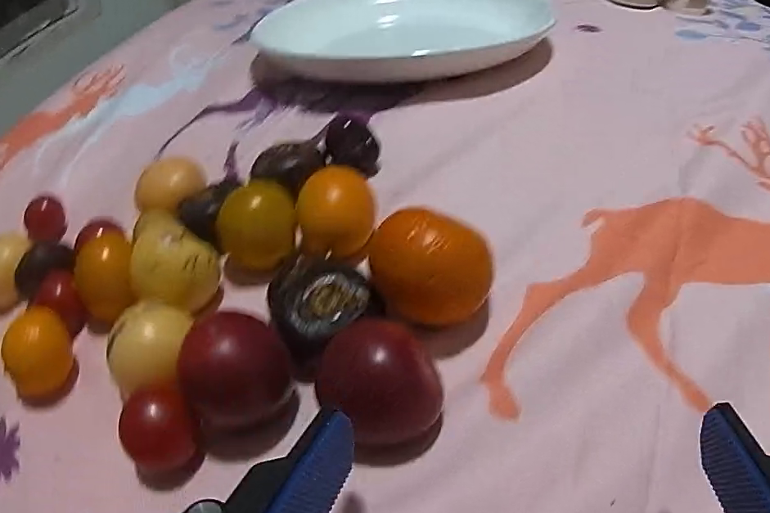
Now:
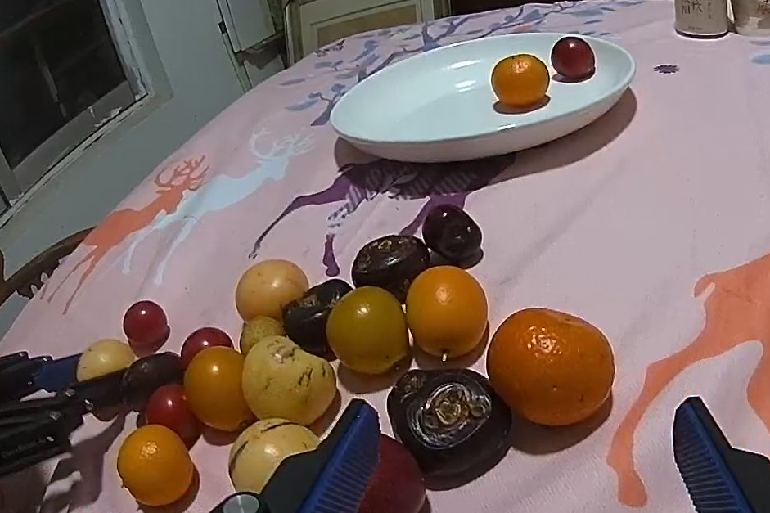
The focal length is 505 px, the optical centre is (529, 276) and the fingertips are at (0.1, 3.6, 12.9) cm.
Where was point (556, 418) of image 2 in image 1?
[429, 316]
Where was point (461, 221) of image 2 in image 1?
[362, 134]
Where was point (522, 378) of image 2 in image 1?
[399, 267]
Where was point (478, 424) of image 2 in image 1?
[353, 316]
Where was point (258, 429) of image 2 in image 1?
[138, 308]
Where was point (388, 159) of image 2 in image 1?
[302, 77]
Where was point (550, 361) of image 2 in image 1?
[429, 252]
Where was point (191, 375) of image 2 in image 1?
[82, 261]
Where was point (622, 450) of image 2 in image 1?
[497, 363]
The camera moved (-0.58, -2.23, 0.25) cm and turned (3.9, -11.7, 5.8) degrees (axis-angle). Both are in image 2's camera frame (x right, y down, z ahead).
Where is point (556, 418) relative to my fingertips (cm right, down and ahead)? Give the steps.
In image 1: (429, 316)
Lens distortion: small
With the camera's turn undone = (429, 316) rotated by (-3.9, 11.7, -5.8) degrees = (539, 354)
Parallax in y = 354 − 418 = -64 px
Pixels from centre = 354 − 276 = 78 px
Depth = (focal length × move down − pixels from centre × move ahead) ÷ parallax = (505 × (-2.23) − 78 × 0.25) ÷ (-64) = (-1126.15 − 19.5) ÷ (-64) = -1145.65 ÷ (-64) = 17.9 cm
Right of the camera = (x − centre x) × depth ÷ focal length = (556 − 529) × 17.9 ÷ 505 = 1.0 cm
Down from the camera = (y − centre y) × depth ÷ focal length = (418 − 276) × 17.9 ÷ 505 = 5.0 cm
From the fingertips = (right, down, depth) − fingertips = (1.0, 5.0, 17.9) − (0.1, 3.6, 12.9) = (0.9, 1.4, 5.0) cm
Between the fingers? no
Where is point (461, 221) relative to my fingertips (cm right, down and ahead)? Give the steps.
In image 1: (362, 134)
Lens distortion: too large to triangulate
Depth by eye ≈ 25.9 cm
Right of the camera = (x − centre x) × depth ÷ focal length = (461 − 529) × 25.9 ÷ 505 = -3.5 cm
Down from the camera = (y − centre y) × depth ÷ focal length = (221 − 276) × 25.9 ÷ 505 = -2.8 cm
From the fingertips = (right, down, depth) − fingertips = (-3.5, -2.8, 25.9) − (0.1, 3.6, 12.9) = (-3.6, -6.4, 13.0) cm
Between the fingers? no
